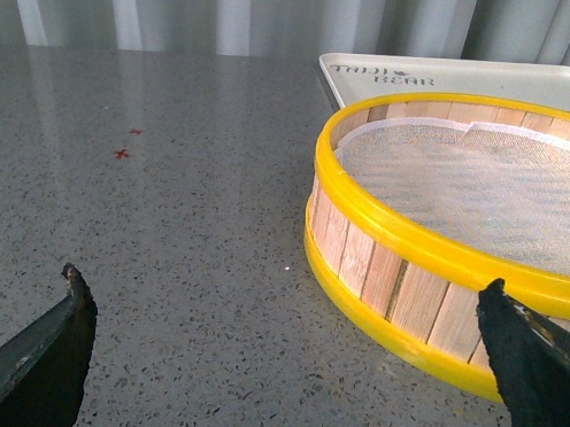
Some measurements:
Current distance from fingertips to the yellow-rimmed steamer basket at x=415, y=270? Roughly is fine. -> Distance is 11 centimetres.
